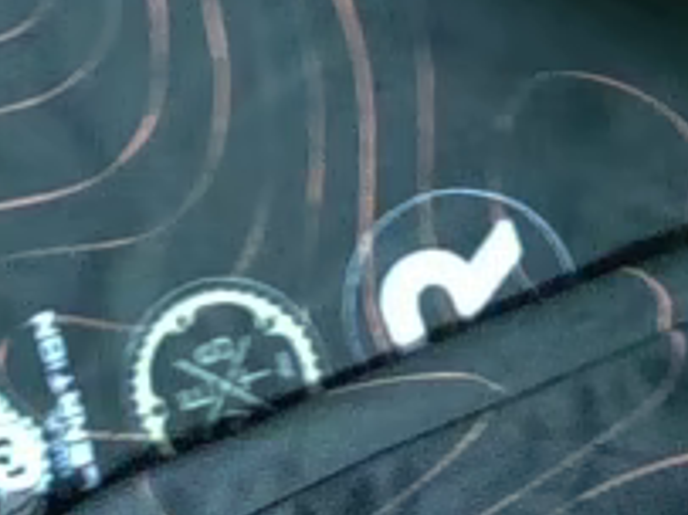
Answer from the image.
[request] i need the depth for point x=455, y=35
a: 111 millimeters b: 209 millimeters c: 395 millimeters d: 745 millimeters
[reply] b
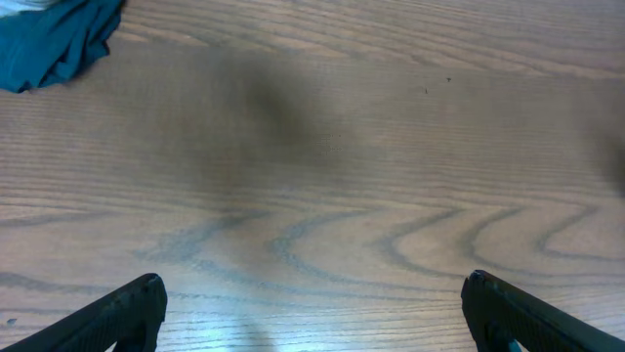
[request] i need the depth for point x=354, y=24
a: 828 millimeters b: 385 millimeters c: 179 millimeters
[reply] b
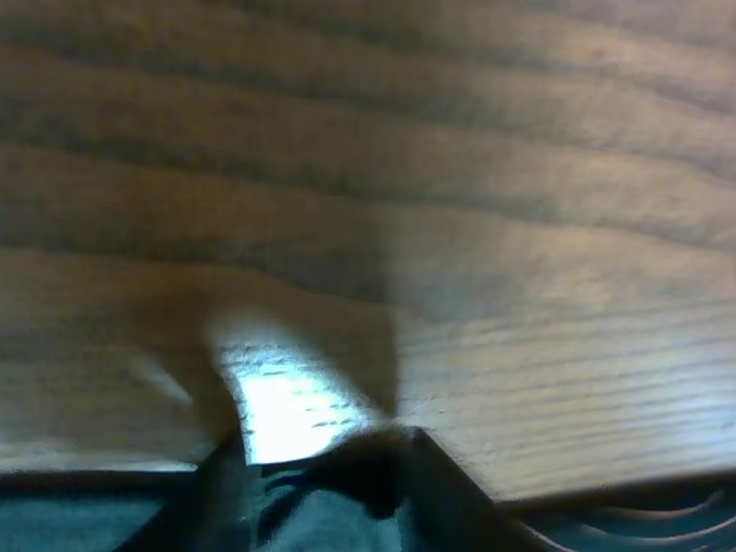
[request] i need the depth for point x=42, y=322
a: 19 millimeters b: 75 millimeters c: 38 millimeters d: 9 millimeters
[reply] b
